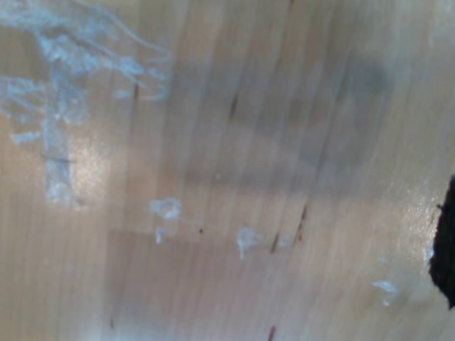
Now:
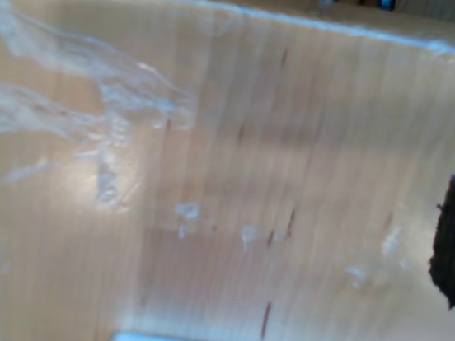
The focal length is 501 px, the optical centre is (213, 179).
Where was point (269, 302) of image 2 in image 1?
[274, 325]
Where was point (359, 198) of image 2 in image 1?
[393, 191]
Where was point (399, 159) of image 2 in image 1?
[449, 138]
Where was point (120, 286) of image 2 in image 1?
[83, 304]
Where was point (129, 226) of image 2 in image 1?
[91, 229]
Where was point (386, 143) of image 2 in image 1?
[433, 116]
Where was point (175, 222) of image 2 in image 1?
[150, 224]
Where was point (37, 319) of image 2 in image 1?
out of view
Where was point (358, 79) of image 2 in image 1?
[398, 25]
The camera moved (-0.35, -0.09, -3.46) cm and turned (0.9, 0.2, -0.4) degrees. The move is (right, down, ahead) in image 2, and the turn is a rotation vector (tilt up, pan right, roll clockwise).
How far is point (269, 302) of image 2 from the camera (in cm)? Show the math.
Same point in image 1: (274, 325)
Lens distortion: small
With the camera's turn undone = (274, 325) rotated by (-0.9, -0.2, 0.4) degrees = (271, 334)
Parallax in y = 334 - 302 = 32 px
Pixels from centre = 334 - 179 = 155 px
Depth = (focal length × move down - pixels from centre × move ahead) / parallax = (501 × (-0.09) - 155 × (-3.46)) / 32 = (-45.09 - (-536.3)) / 32 = 491.21 / 32 = 15.4 cm
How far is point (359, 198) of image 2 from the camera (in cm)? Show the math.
Same point in image 1: (393, 191)
Lens distortion: small
With the camera's turn undone = (393, 191) rotated by (-0.9, -0.2, 0.4) degrees = (391, 200)
Parallax in x = 391 - 359 = 32 px
Pixels from centre = 391 - 213 = 178 px
Depth = (focal length × move right - pixels from centre × move ahead) / parallax = (501 × (-0.35) - 178 × (-3.46)) / 32 = (-175.35 - (-615.88)) / 32 = 440.53 / 32 = 13.8 cm
